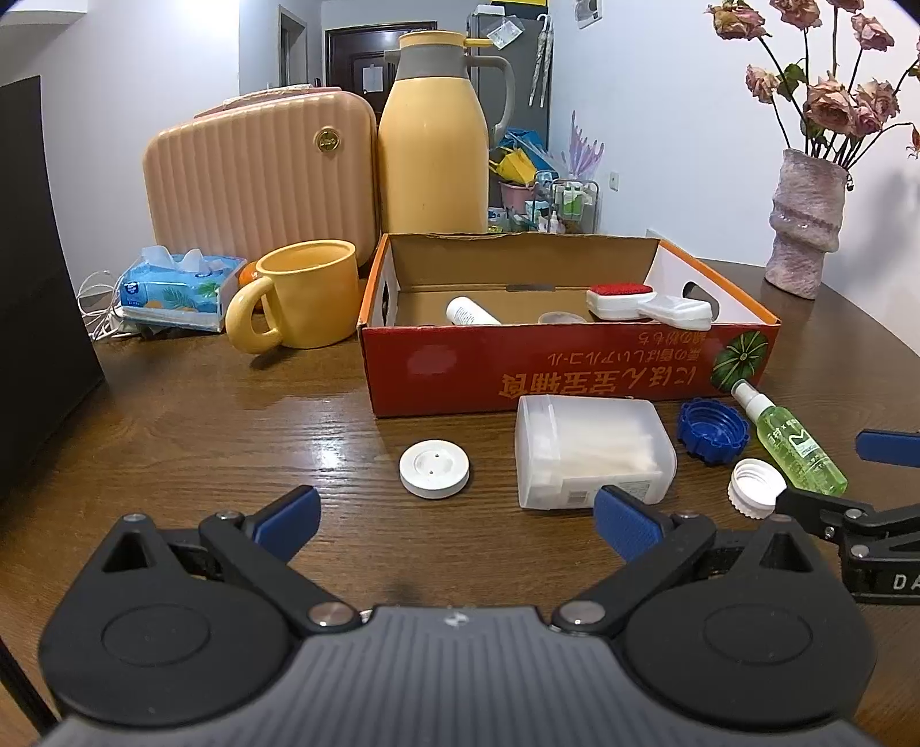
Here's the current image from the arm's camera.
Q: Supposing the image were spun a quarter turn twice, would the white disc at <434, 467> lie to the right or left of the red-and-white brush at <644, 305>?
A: Right.
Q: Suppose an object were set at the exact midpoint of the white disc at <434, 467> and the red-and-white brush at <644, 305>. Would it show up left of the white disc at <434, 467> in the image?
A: No.
